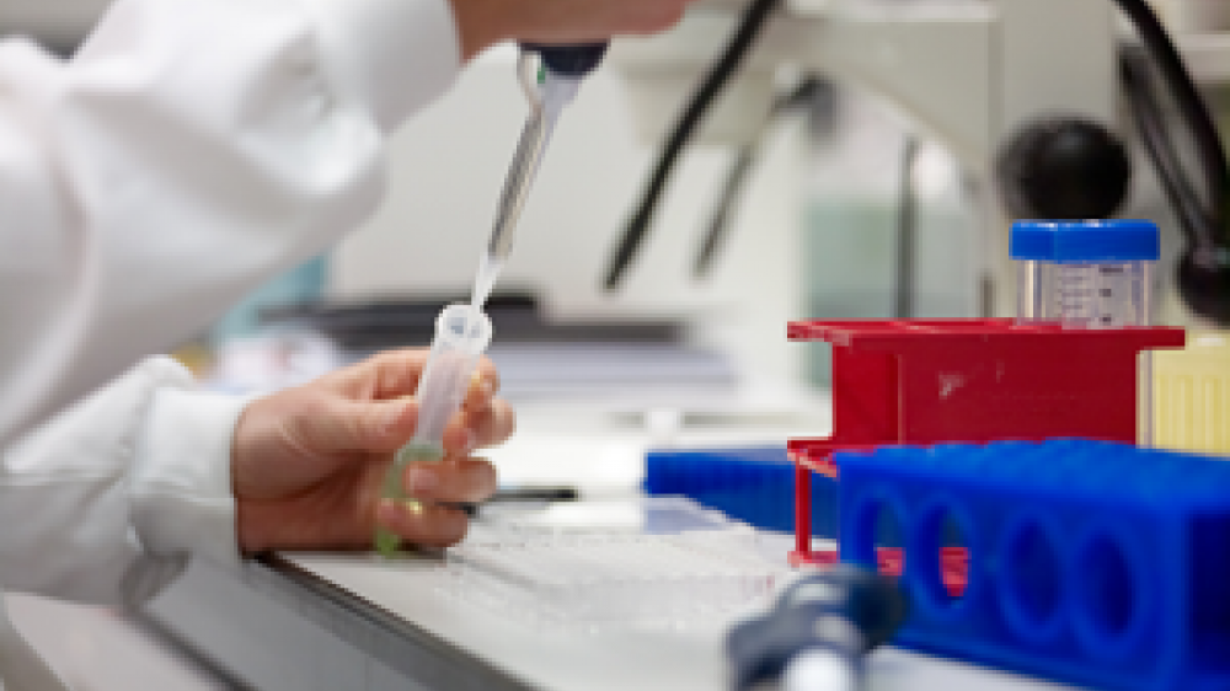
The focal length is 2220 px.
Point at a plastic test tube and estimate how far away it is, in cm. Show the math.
Pixel: (437, 398)
Edge pixels: (380, 551), (471, 305)
Span in pixels = sqrt((471 - 380)^2 + (551 - 305)^2) = 262 px
Physical span: about 8.4 cm
Distance = focal length * physical span / span in pixels = 2220 * 8.4 / 262 = 71.2 cm
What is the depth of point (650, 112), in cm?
106.0
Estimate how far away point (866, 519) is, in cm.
58.9
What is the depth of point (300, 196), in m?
0.57
